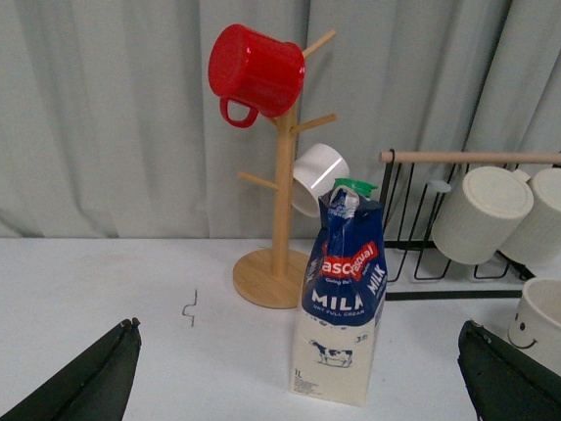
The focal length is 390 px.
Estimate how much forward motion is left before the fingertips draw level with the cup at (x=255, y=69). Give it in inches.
Approx. 11.9 in.

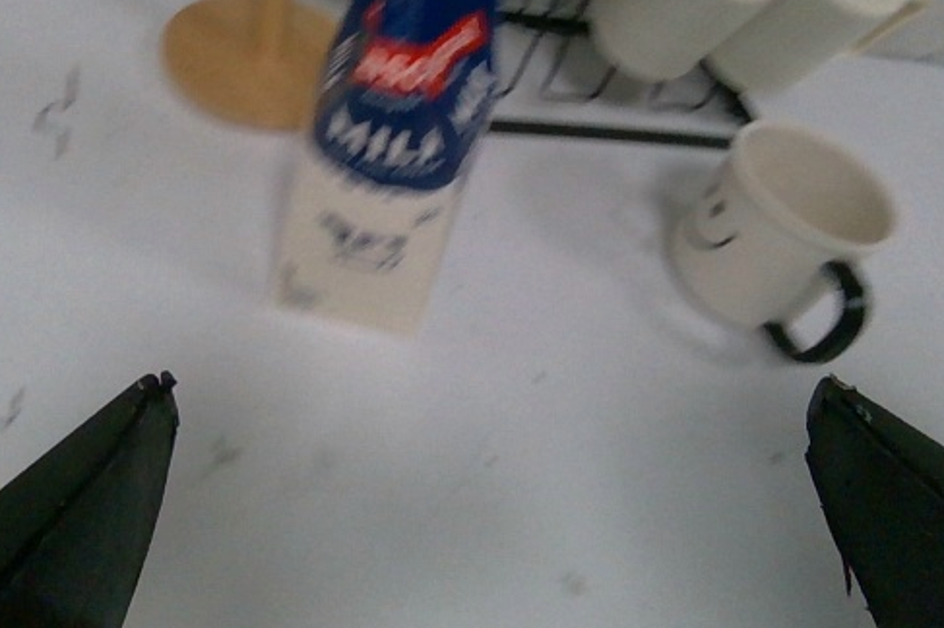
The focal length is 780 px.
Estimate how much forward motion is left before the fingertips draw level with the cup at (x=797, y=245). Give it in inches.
Approx. 9.6 in.

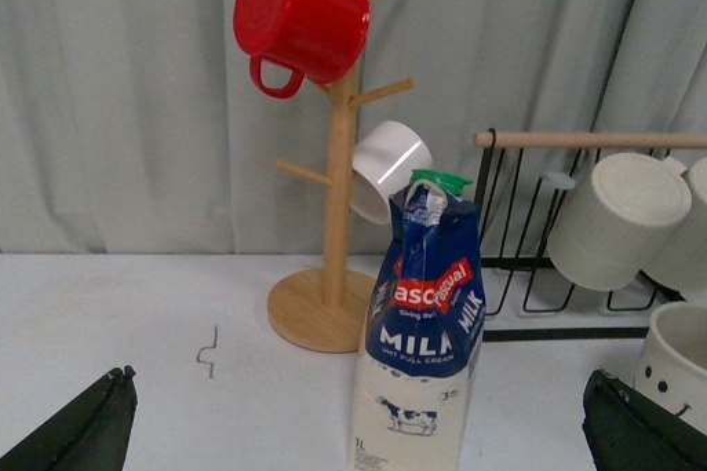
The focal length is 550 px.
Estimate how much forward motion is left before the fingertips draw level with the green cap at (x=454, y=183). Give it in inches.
Approx. 8.0 in.

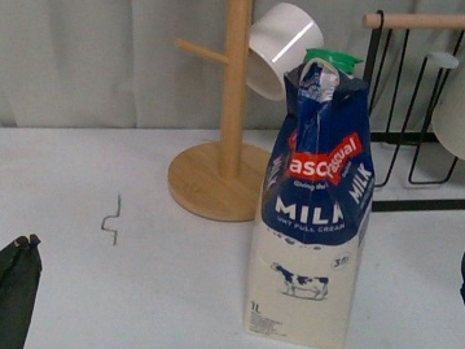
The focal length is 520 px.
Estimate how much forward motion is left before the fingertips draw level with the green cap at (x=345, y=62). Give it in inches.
Approx. 8.0 in.

